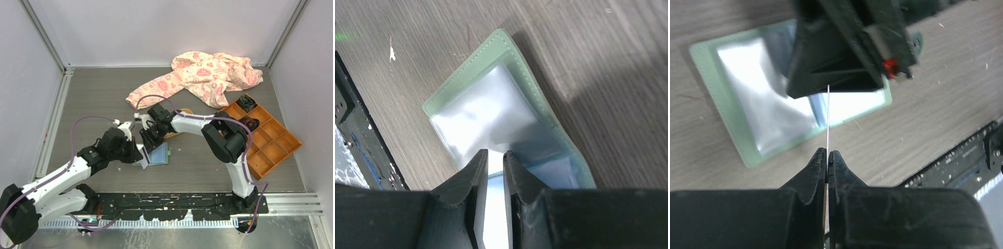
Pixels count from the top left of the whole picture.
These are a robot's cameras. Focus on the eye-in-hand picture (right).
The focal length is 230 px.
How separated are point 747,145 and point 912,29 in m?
0.217

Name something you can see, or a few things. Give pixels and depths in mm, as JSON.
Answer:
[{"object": "card holder", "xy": [728, 103], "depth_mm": 177}, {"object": "credit cards", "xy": [828, 119], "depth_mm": 222}]

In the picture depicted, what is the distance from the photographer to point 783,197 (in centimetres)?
3.3

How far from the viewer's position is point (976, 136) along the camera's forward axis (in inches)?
14.65

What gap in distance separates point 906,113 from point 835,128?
0.102 meters

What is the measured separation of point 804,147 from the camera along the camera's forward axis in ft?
0.717

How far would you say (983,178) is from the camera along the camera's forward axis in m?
0.399

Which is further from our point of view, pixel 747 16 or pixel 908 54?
pixel 747 16

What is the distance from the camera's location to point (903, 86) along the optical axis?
269 mm

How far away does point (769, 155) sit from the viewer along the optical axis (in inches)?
7.96

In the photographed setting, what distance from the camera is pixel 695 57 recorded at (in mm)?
160

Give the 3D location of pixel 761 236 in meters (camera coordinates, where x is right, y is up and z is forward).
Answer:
(-0.010, -0.015, 0.029)

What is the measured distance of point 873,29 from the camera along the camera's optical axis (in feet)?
0.358

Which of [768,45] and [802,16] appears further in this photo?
[768,45]

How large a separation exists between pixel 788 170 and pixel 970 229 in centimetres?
19.7

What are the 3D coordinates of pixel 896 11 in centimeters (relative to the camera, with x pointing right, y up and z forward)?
(2.5, 4.7, 9.3)

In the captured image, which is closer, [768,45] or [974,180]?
[768,45]

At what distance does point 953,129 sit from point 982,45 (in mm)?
130
